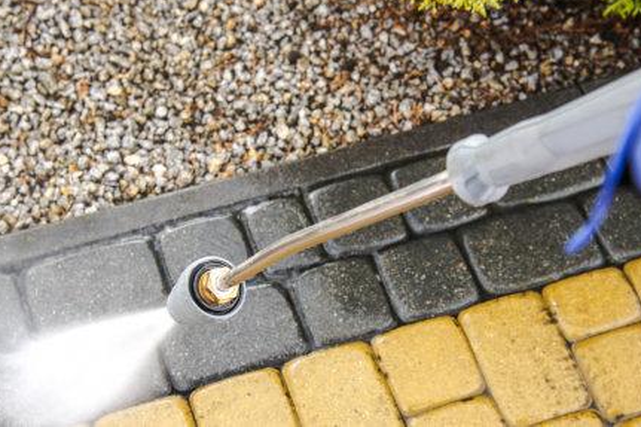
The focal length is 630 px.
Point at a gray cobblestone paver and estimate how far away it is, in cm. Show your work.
Location: (527, 247)
Edge pixels: (469, 256), (594, 241)
Size in the image = sqrt((594 - 469)^2 + (256 - 241)^2) = 126 px
Real size ≈ 16.8 cm
Distance = focal length * real size / size in the image = 630 * 16.8 / 126 = 84.0 cm
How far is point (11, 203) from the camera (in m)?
0.884
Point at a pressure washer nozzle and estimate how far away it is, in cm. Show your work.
Location: (204, 293)
Edge pixels: (170, 311), (243, 283)
Size in the image = sqrt((243 - 170)^2 + (311 - 283)^2) = 78 px
Real size ≈ 8.2 cm
Distance = focal length * real size / size in the image = 630 * 8.2 / 78 = 66.2 cm
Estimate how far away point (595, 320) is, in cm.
81.2
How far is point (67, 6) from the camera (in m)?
0.977
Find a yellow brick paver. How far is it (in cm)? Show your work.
Location: (429, 365)
Edge pixels: (374, 350), (482, 380)
Size in the image = sqrt((482 - 374)^2 + (380 - 350)^2) = 112 px
Real size ≈ 14.3 cm
Distance = focal length * real size / size in the image = 630 * 14.3 / 112 = 80.4 cm
